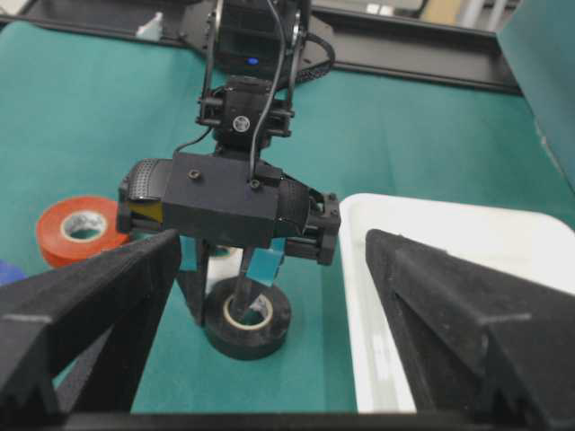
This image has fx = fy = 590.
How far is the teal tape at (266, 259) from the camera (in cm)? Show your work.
Physical span ≈ 1.6 cm
Opposite edges: (253, 253), (279, 263)
Apparent span = √((279 - 253)² + (263 - 253)²) = 28 px
Distance = focal length · physical span / apparent span = 590 · 1.6 / 28 = 33.7 cm
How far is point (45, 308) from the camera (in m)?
0.094
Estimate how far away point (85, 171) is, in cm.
52.4
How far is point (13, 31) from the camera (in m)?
0.697
